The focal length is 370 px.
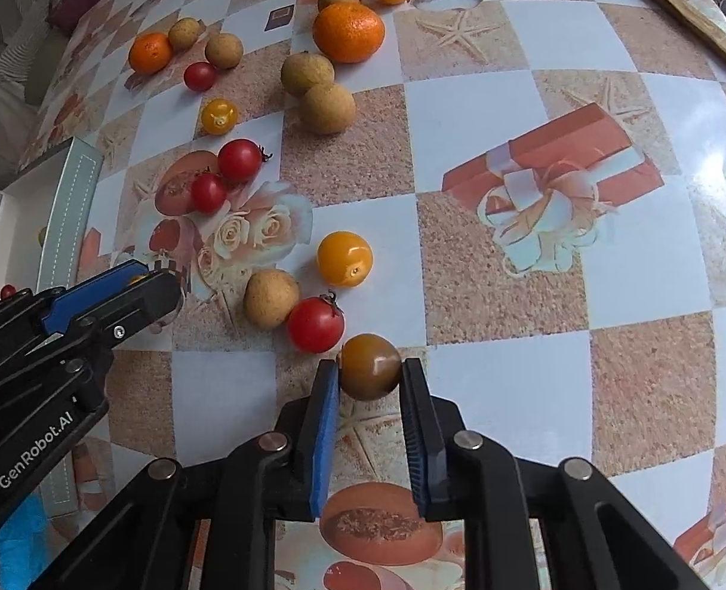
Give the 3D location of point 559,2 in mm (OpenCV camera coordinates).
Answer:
(117, -173, 143)

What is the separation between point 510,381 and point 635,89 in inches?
6.29

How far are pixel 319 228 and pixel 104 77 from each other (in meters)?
0.34

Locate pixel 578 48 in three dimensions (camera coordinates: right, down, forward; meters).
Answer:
(0.115, -0.130, 0.137)

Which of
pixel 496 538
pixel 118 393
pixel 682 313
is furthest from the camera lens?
pixel 118 393

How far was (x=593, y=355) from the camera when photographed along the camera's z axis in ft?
0.40

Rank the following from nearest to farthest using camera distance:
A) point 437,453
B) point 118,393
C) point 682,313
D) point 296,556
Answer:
point 437,453, point 682,313, point 296,556, point 118,393

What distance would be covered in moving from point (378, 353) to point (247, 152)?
0.375 ft

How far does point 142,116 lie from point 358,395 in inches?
10.21

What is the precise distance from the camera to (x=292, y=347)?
156mm

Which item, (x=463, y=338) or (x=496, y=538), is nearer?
(x=496, y=538)

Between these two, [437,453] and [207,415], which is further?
[207,415]

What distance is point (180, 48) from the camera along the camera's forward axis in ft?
0.71

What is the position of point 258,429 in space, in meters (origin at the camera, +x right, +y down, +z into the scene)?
(-0.048, 0.061, 0.155)

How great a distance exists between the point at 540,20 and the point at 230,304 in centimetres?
22.9

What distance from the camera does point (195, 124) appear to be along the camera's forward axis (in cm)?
19.8

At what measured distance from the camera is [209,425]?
163mm

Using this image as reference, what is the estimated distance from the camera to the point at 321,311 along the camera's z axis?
0.454 ft

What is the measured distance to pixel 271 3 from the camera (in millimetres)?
203

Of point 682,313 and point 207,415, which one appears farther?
point 207,415

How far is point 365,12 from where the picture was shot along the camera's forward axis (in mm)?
146

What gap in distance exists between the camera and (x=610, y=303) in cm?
12.2

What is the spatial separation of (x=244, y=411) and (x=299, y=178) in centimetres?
11.3
